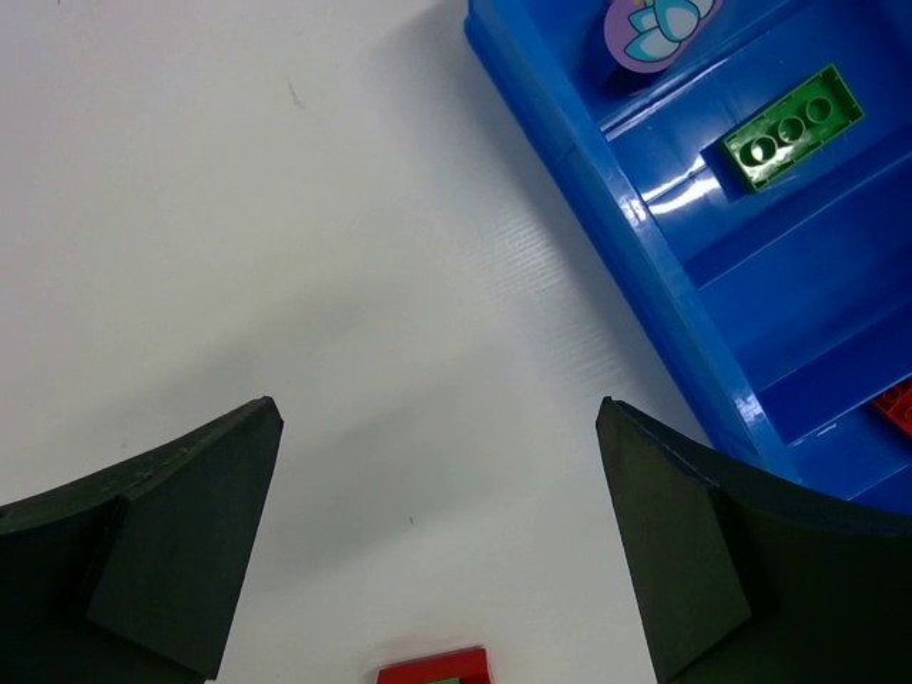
The vertical direction in the picture that takes the green brick @ (818, 110) to the blue tray @ (771, 295) is down.
Looking at the gripper, you'd find the blue tray @ (771, 295) off to the right in this shot.
For the green brick @ (818, 110) to line up with the gripper, a person would need to move it in this view to the left.
